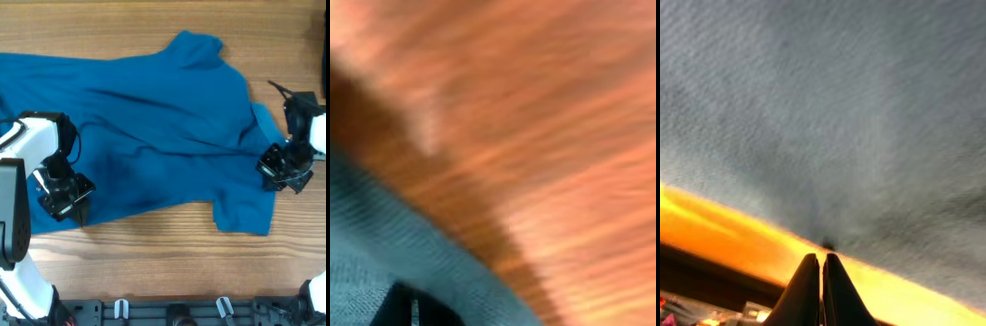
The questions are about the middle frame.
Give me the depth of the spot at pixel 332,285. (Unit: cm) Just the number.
9.0
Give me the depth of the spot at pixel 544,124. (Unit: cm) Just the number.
6.5
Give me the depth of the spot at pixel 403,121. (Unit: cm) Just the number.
6.2
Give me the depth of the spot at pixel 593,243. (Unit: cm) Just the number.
8.7
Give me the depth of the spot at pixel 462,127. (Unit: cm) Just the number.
6.4
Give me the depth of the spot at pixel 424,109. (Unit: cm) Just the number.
6.1
